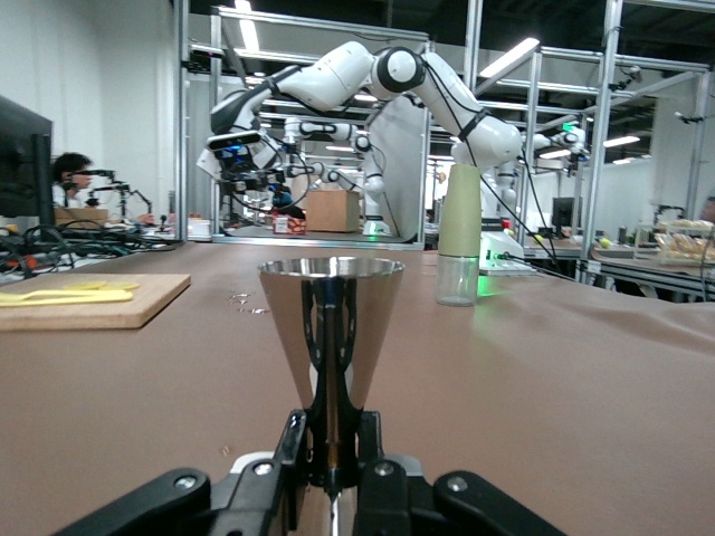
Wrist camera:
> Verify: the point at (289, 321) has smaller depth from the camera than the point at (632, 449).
yes
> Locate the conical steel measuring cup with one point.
(331, 324)
